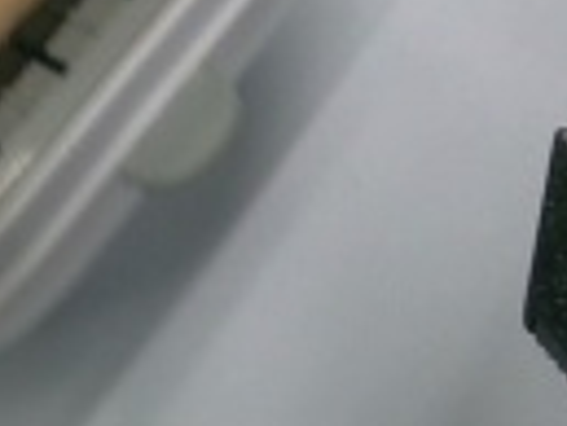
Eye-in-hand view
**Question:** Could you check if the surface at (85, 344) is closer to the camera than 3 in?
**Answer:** Nope

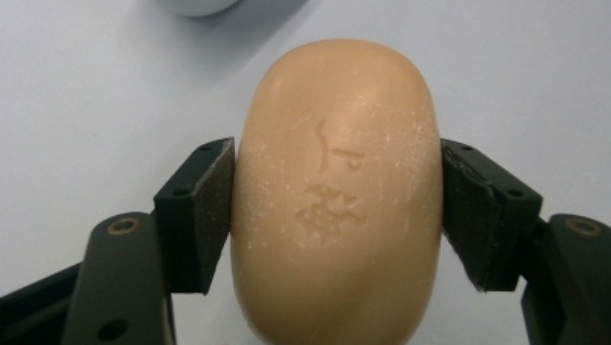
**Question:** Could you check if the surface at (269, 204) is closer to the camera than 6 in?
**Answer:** Yep

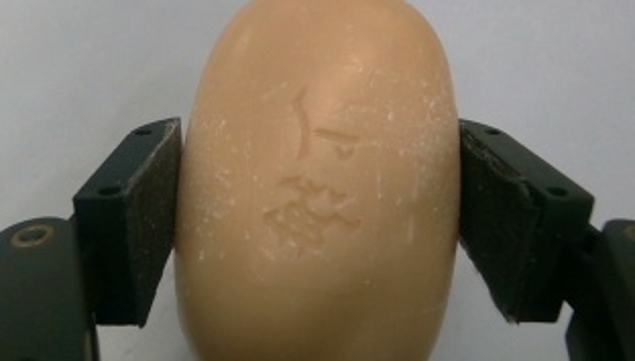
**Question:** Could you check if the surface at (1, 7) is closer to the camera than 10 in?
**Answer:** Yep

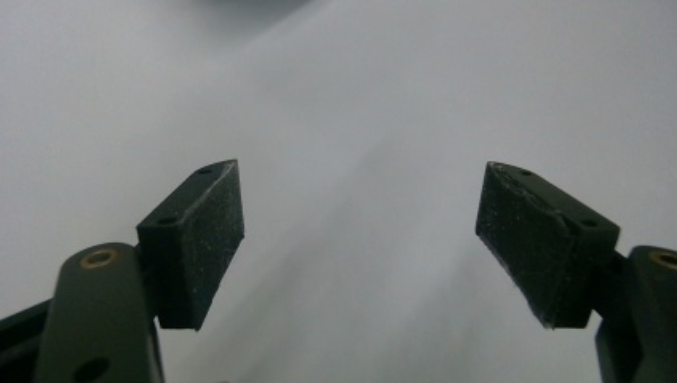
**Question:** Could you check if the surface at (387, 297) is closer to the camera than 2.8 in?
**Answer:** Nope

